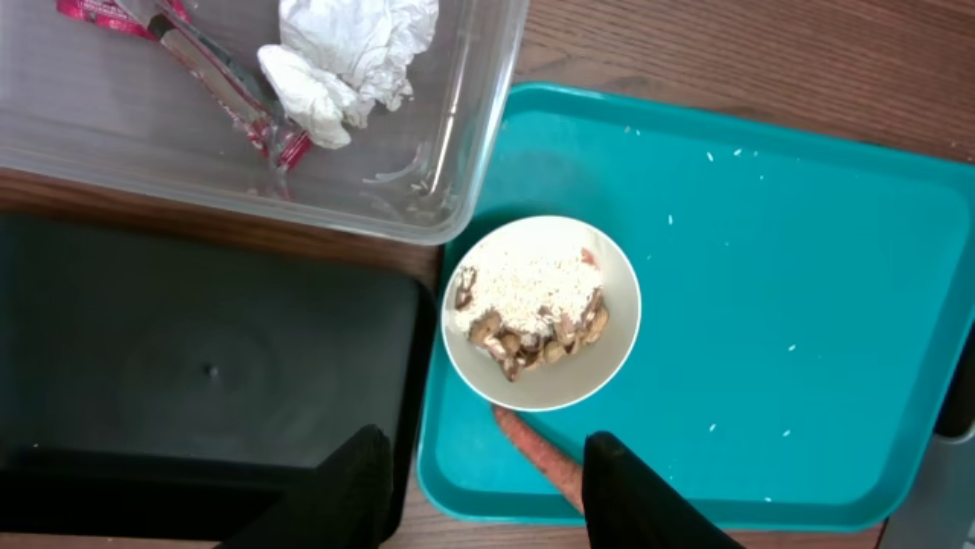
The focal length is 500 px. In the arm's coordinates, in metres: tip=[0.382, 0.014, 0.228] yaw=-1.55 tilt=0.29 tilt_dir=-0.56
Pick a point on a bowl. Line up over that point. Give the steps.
Bowl: at (556, 386)
Spot straight below the gripper: (430, 252)
Gap right in the picture: about 0.078 m
Gap up in the picture: about -0.082 m
Picture right, in the arm's axes = (cos(yaw), sin(yaw)) = (cos(-1.55), sin(-1.55)) = (0.021, -1.000)
Picture up, in the arm's axes = (-sin(yaw), cos(yaw)) = (1.000, 0.021)
Move = gap right * picture right + gap up * picture up = 0.078 * (0.021, -1.000) + (-0.082) * (1.000, 0.021) = (-0.080, -0.080) m
Target = tip + move = (0.382, 0.014) + (-0.080, -0.080) = (0.302, -0.066) m
Distance to move = sqrt((-0.080)^2 + (-0.080)^2) = 0.113 m
Lined up before the move (within 0.02 m)? 0.113 >= 0.02, so no
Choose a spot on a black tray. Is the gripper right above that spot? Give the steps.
Black tray: at (204, 359)
Spot straight below the gripper: (430, 252)
Gap right in the picture: about -0.142 m
Gap up in the picture: about -0.065 m
Picture right, in the arm's axes = (cos(yaw), sin(yaw)) = (cos(-1.55), sin(-1.55)) = (0.021, -1.000)
Picture up, in the arm's axes = (-sin(yaw), cos(yaw)) = (1.000, 0.021)
Move = gap right * picture right + gap up * picture up = -0.142 * (0.021, -1.000) + (-0.065) * (1.000, 0.021) = (-0.068, 0.141) m
Target = tip + move = (0.382, 0.014) + (-0.068, 0.141) = (0.314, 0.155) m
Distance to move = sqrt((-0.068)^2 + 0.141^2) = 0.157 m
Lined up (within 0.02 m)? 0.157 >= 0.02, so no
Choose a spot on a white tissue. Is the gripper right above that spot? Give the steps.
White tissue: at (354, 40)
Spot straight below the gripper: (430, 252)
Gap right in the picture: about -0.039 m
Gap up in the picture: about 0.117 m
Picture right, in the arm's axes = (cos(yaw), sin(yaw)) = (cos(-1.55), sin(-1.55)) = (0.021, -1.000)
Picture up, in the arm's axes = (-sin(yaw), cos(yaw)) = (1.000, 0.021)
Move = gap right * picture right + gap up * picture up = -0.039 * (0.021, -1.000) + 0.117 * (1.000, 0.021) = (0.116, 0.041) m
Target = tip + move = (0.382, 0.014) + (0.116, 0.041) = (0.498, 0.055) m
Distance to move = sqrt(0.116^2 + 0.041^2) = 0.123 m
Lined up (within 0.02 m)? 0.123 >= 0.02, so no
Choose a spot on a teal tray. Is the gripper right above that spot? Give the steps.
Teal tray: at (789, 231)
Spot straight below the gripper: (430, 252)
Gap right in the picture: about 0.257 m
Gap up in the picture: about 0.013 m
Picture right, in the arm's axes = (cos(yaw), sin(yaw)) = (cos(-1.55), sin(-1.55)) = (0.021, -1.000)
Picture up, in the arm's axes = (-sin(yaw), cos(yaw)) = (1.000, 0.021)
Move = gap right * picture right + gap up * picture up = 0.257 * (0.021, -1.000) + 0.013 * (1.000, 0.021) = (0.018, -0.257) m
Target = tip + move = (0.382, 0.014) + (0.018, -0.257) = (0.400, -0.243) m
Distance to move = sqrt(0.018^2 + (-0.257)^2) = 0.258 m
Lined up (within 0.02 m)? 0.258 >= 0.02, so no
